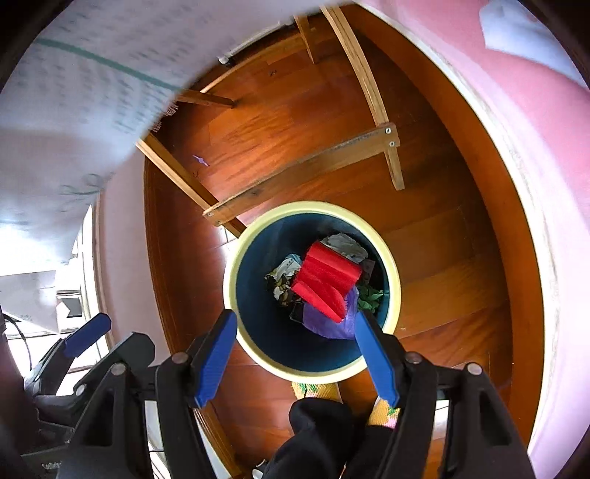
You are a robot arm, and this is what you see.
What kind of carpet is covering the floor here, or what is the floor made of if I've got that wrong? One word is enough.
Wood

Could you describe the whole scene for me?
A gripper with blue fingers is held over a round bin with a pale rim and a dark inside, which holds crumpled red, purple, green and silvery wrappers or scraps. The bin stands on a reddish-brown wooden floor near a wooden frame, with pale fabric at the upper left and a pink surface on the right. Someone's dark-clothed legs and yellow patterned footwear are visible at the bottom.

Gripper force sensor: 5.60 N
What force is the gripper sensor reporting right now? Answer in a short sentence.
The gripper force sensor reads 5.60 N.

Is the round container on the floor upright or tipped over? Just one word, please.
Upright

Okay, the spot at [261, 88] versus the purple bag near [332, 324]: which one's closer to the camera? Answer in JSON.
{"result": "purple bag near [332, 324]"}

